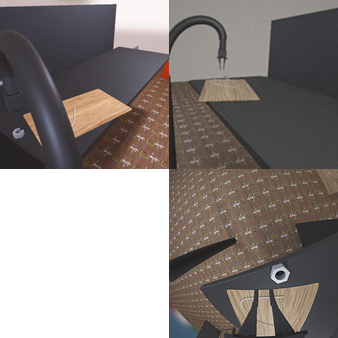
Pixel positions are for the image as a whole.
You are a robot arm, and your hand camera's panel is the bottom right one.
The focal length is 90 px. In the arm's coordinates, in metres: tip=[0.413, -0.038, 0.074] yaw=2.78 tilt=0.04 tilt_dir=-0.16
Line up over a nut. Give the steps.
Nut: at (281, 277)
Spot straight below the gripper: (263, 275)
Gap right in the image ≈ 0.043 m
Gap up in the image ≈ -0.001 m
Image right, in the arm's axes = (cos(yaw), sin(yaw)) = (cos(2.78), sin(2.78)) = (-0.935, 0.354)
Image up, in the arm's axes = (-sin(yaw), cos(yaw)) = (-0.354, -0.935)
Move = gap right × image right + gap up × image up = 0.043 × (-0.935, 0.354) + (-0.001) × (-0.354, -0.935) = (-0.040, 0.016) m
Goal = tip + move = (0.413, -0.038) + (-0.040, 0.016) = (0.373, -0.022) m
Length of the move = √((-0.040)² + 0.016²) = 0.043 m
Already lined up (within 0.02 m)? 0.043 ≥ 0.02, so no
